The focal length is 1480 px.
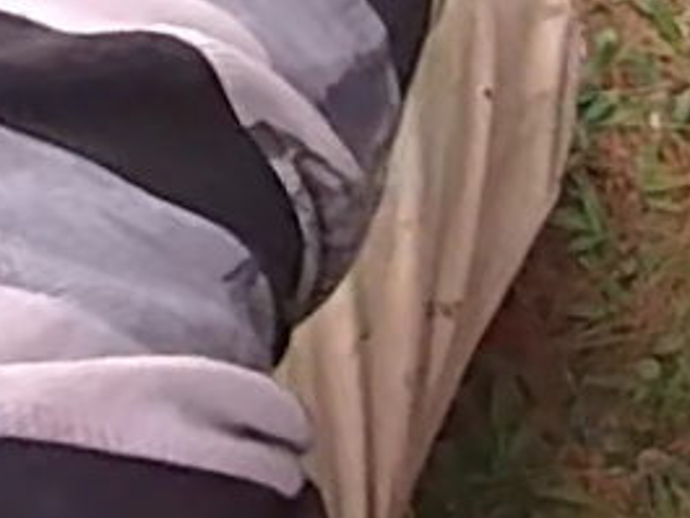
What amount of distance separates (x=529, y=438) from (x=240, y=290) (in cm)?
63.4

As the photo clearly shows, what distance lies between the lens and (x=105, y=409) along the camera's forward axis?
13.6 cm

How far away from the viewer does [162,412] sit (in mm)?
141

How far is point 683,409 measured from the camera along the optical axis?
0.768 m

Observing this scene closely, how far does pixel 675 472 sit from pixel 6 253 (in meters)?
0.670

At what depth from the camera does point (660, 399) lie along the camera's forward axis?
2.532 feet

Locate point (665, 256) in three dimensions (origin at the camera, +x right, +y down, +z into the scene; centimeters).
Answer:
(17.0, -0.2, 78.0)

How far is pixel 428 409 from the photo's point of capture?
59.7 cm

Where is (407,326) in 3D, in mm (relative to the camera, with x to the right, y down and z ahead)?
(25, 27, 594)

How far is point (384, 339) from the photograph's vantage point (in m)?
0.587

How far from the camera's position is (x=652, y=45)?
791 millimetres

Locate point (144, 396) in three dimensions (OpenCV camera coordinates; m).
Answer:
(-0.018, 0.013, 0.140)

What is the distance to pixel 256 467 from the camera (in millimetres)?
158

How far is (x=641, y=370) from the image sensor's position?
776mm

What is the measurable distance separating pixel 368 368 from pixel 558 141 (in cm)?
15.4
